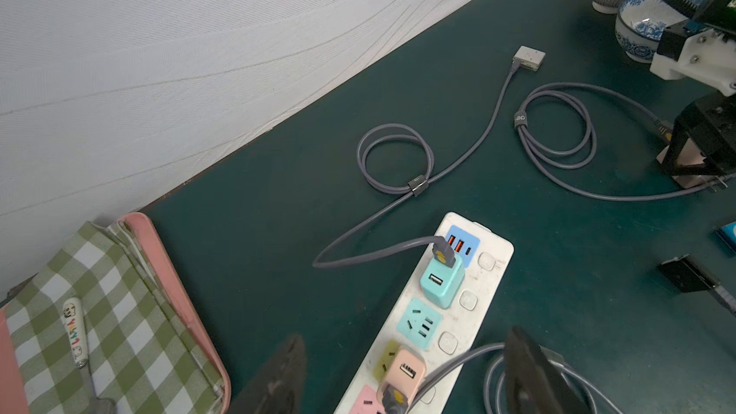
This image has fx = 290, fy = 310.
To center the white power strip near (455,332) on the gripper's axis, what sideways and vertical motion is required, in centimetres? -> right: 6 centimetres, then down: 15 centimetres
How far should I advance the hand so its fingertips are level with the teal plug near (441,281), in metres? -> 0.13 metres
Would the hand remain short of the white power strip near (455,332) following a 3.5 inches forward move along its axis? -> yep
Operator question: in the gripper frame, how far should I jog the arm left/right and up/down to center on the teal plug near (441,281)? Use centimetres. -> right: 4 centimetres, then down: 9 centimetres
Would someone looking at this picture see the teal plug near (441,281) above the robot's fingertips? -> yep
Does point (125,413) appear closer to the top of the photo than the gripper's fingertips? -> nope
